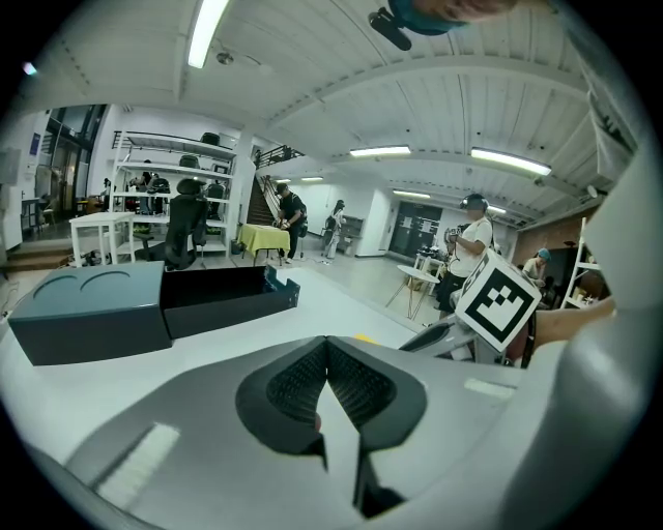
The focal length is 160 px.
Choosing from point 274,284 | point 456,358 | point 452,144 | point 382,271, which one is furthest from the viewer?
point 382,271

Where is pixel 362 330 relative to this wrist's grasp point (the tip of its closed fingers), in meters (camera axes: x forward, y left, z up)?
(0.190, -0.062, -0.085)

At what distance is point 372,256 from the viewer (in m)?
5.80

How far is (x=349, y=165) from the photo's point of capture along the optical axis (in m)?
4.40

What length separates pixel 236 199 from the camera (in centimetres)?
271.5

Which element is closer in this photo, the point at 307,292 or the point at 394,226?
the point at 307,292

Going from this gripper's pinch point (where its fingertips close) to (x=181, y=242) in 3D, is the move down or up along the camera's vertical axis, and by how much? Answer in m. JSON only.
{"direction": "up", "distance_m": 0.244}

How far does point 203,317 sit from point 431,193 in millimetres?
5867

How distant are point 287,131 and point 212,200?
2.41 m

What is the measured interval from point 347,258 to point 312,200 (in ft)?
9.45

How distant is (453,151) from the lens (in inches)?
84.24

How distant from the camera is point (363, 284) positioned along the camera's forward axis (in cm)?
300.1

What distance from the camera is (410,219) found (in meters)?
5.44

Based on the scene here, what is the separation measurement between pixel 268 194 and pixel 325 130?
159.75 inches

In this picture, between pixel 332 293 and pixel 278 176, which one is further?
pixel 278 176

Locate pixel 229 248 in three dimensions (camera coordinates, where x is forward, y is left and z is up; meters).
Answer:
(2.736, 1.893, 0.271)

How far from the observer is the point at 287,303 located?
1.000 feet

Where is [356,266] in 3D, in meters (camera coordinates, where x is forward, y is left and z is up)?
(4.103, -0.775, -0.095)

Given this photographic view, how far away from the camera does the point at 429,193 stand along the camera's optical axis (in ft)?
13.94

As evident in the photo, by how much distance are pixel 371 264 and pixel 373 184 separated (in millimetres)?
2569

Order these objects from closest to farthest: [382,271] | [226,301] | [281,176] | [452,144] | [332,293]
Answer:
[226,301]
[332,293]
[452,144]
[382,271]
[281,176]

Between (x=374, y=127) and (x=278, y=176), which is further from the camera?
(x=278, y=176)

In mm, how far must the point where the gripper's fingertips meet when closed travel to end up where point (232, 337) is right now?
187

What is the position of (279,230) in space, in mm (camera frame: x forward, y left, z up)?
(2579, 825, 559)

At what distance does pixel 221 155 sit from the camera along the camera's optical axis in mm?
2173

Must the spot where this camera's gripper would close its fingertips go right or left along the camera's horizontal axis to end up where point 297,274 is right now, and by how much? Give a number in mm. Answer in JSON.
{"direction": "left", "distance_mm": 104}

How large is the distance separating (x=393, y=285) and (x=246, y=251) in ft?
10.88
